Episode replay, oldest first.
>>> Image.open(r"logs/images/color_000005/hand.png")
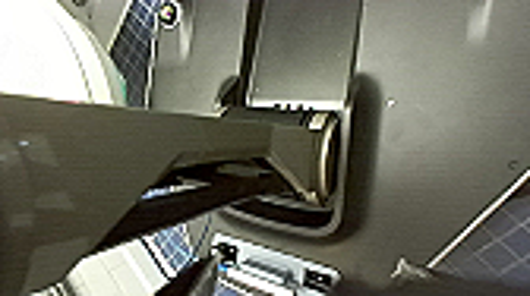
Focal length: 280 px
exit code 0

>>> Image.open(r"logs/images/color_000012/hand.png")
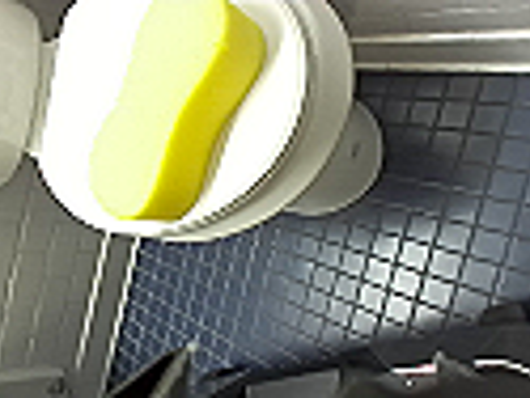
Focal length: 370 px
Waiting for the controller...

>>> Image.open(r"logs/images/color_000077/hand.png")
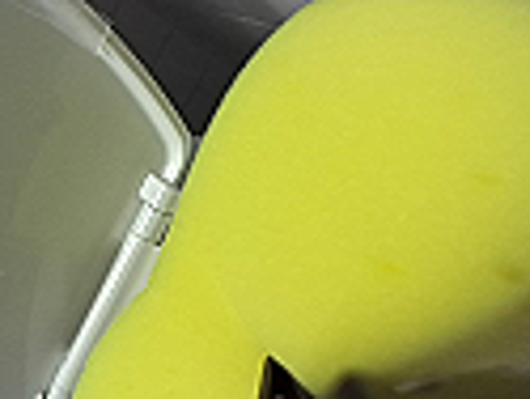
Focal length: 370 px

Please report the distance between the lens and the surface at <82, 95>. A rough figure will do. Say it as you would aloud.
two hundred twenty-five millimetres
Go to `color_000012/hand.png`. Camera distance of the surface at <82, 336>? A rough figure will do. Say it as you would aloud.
one thousand thirty-eight millimetres
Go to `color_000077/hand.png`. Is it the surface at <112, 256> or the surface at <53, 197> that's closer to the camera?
the surface at <53, 197>
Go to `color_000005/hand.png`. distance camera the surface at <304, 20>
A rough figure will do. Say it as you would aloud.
four hundred sixty-nine millimetres
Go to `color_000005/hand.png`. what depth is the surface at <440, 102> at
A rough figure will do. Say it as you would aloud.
three hundred forty-four millimetres
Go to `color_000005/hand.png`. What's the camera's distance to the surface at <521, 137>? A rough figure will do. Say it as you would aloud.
three hundred ten millimetres
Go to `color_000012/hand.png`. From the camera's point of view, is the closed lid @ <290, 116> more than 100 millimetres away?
yes
